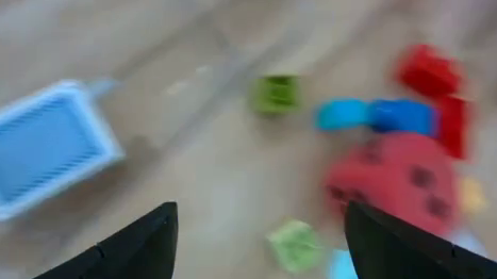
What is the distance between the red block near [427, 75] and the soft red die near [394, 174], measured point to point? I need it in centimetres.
Best guess: 14.7 cm.
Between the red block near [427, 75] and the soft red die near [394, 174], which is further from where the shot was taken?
I think the red block.
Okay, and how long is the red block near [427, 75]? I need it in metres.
Roughly 0.065 m at its longest.
